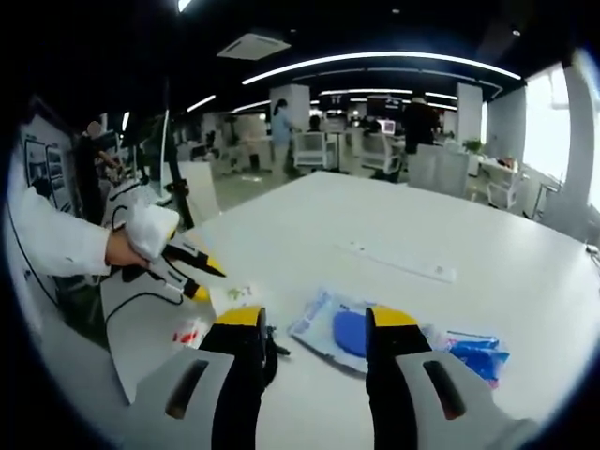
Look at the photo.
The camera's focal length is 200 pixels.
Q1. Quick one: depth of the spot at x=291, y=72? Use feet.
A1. about 14.4 feet

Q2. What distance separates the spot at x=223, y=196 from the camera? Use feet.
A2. about 10.1 feet

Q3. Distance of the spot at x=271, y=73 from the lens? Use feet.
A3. about 12.9 feet

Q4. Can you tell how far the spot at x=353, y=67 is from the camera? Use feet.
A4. about 12.9 feet

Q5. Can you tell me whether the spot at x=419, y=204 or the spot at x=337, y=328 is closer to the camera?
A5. the spot at x=337, y=328

